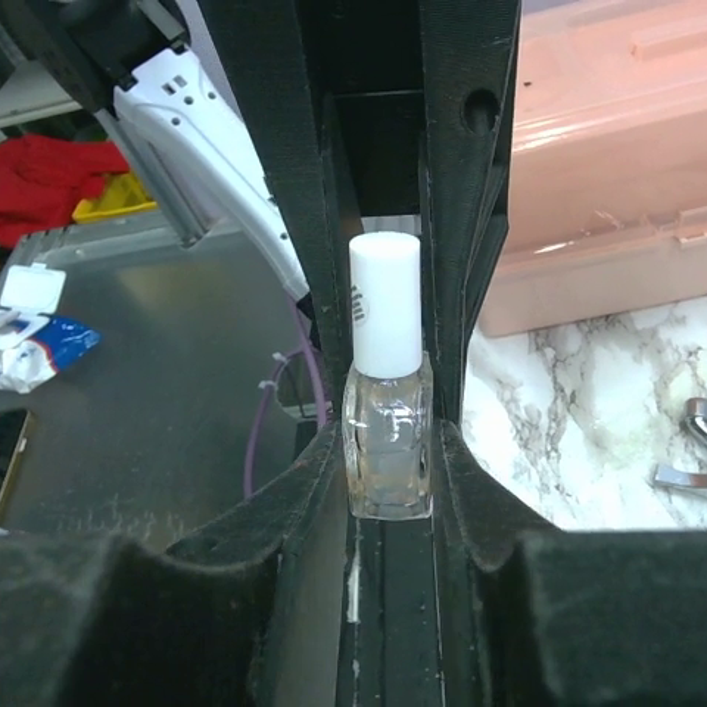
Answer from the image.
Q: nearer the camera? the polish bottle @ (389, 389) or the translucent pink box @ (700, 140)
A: polish bottle
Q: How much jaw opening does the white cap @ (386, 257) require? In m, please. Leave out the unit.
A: 0.015
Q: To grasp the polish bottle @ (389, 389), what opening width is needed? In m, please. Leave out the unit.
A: 0.020
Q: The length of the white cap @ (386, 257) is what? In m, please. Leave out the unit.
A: 0.032
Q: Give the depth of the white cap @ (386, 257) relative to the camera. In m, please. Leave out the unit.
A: 0.121
